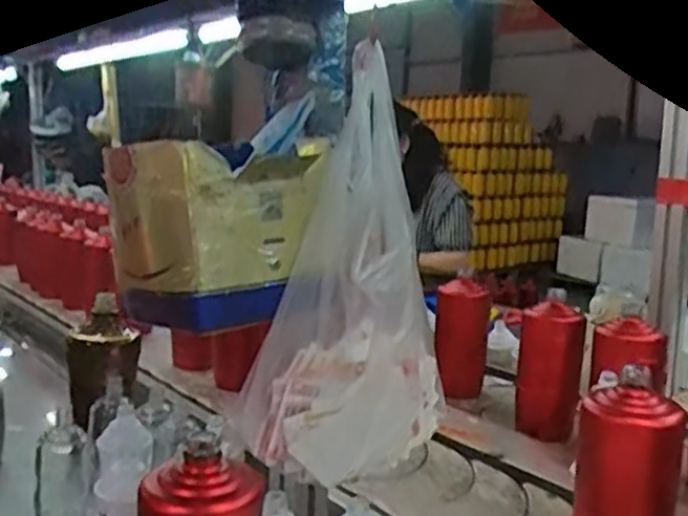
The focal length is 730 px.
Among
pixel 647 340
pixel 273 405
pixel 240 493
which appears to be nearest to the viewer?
pixel 240 493

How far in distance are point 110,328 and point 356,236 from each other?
48.6 cm

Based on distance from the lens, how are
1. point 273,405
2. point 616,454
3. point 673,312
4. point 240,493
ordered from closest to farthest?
point 240,493
point 273,405
point 616,454
point 673,312

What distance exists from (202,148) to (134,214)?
0.253ft

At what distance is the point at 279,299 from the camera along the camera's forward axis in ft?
1.809

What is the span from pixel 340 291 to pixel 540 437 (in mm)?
529

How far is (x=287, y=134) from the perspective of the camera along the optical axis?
0.538 m

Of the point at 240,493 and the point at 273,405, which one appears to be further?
the point at 273,405

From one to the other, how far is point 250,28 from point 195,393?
0.642 metres

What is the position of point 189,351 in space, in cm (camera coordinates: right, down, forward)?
(-24.7, 15.0, 116.4)

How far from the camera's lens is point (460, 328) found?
1.079m

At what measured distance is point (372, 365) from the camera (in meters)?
0.563

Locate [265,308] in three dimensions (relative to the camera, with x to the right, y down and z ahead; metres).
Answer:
(-0.059, 0.038, 0.552)

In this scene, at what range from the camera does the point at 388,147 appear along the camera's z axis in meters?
0.570

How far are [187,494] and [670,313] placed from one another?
825 millimetres

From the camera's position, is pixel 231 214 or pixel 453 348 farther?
pixel 453 348

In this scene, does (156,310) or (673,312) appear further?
(673,312)

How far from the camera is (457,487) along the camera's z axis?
821 mm

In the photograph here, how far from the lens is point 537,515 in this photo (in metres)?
0.763

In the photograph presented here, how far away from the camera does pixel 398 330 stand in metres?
0.558

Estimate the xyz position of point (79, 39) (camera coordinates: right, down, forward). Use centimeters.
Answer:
(-92.3, -76.2, 254.5)

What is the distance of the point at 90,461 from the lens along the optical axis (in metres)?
0.765

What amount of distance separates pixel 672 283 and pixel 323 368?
2.270ft
